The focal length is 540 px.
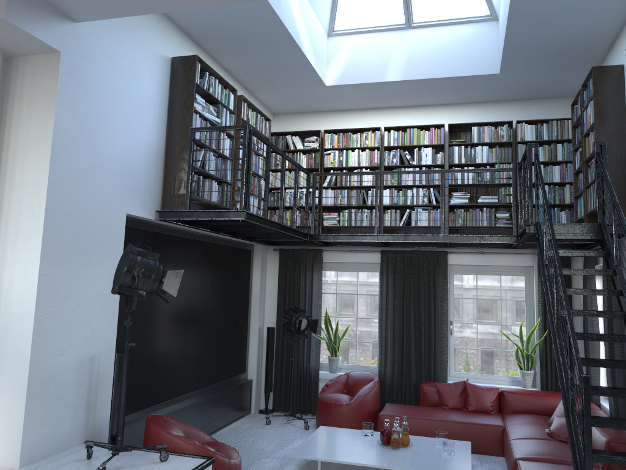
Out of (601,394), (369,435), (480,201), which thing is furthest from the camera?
(480,201)

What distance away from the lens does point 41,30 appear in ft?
12.9

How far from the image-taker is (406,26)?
7106 millimetres

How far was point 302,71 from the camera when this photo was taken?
689 centimetres

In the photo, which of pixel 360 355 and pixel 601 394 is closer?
pixel 601 394

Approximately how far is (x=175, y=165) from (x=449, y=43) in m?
3.86

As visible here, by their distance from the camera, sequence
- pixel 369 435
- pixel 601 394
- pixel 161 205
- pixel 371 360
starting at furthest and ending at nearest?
pixel 371 360
pixel 369 435
pixel 161 205
pixel 601 394

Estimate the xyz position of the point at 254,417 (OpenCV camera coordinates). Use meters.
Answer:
(-0.82, 2.84, 7.53)

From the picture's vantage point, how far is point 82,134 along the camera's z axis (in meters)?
4.34

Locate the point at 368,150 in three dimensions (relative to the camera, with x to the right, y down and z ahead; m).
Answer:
(0.80, -0.91, 7.86)

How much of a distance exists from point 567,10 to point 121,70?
166 inches

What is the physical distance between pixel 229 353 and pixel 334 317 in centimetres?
166

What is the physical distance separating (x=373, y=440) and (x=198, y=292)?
2580 millimetres

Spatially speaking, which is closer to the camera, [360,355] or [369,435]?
[369,435]

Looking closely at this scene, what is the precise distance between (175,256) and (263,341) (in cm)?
275

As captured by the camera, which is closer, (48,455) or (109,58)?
(48,455)

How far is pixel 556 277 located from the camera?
430 centimetres

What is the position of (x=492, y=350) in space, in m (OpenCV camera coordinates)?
(2.45, 1.88, 7.41)

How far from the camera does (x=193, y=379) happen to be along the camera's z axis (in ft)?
20.7

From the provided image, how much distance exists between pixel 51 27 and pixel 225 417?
5.03m

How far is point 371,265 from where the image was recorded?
26.3ft

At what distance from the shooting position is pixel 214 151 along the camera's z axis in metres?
6.03

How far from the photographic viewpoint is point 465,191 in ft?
25.1
